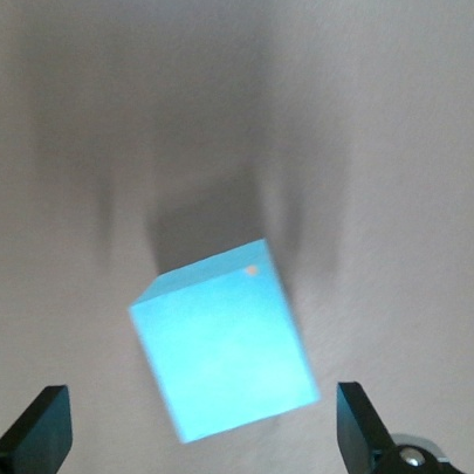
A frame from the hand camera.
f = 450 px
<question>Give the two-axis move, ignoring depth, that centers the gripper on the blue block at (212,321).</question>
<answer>2 mm to the right, 21 mm up</answer>
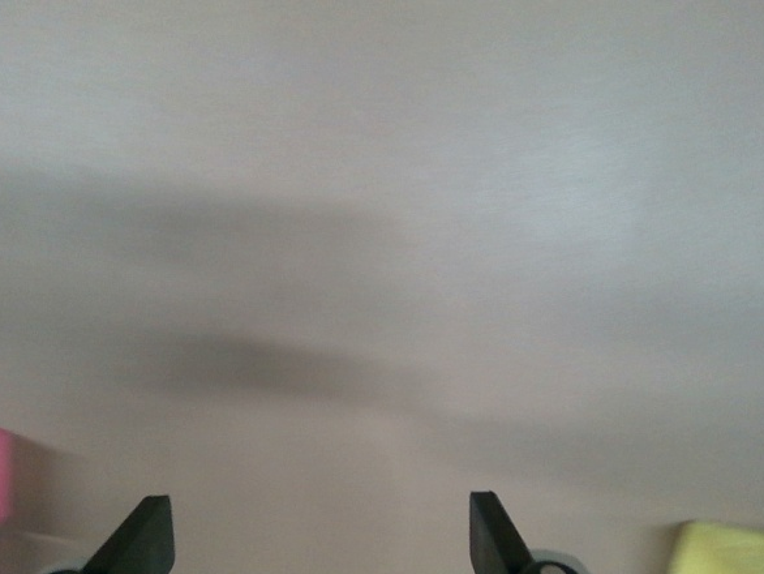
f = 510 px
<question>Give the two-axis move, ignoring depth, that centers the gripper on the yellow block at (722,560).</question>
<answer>214 mm to the right, 88 mm down</answer>
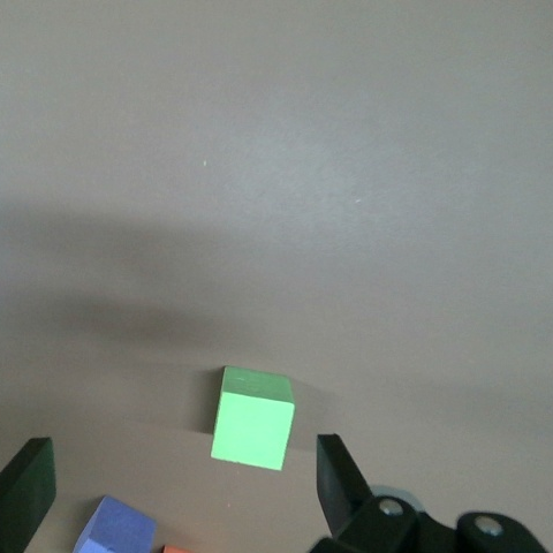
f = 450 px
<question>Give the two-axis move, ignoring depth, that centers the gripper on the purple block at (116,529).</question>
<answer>77 mm to the left, 195 mm down</answer>
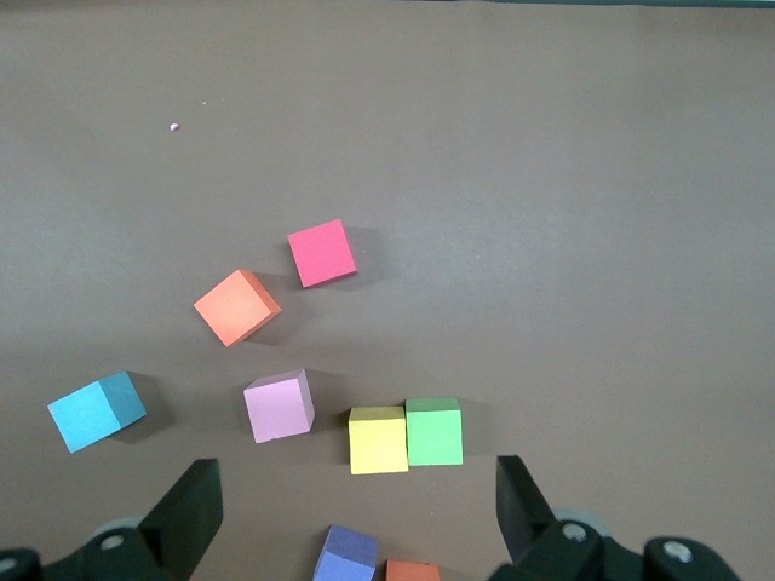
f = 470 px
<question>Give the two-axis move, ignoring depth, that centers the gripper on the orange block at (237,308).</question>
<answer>148 mm to the left, 4 mm up</answer>
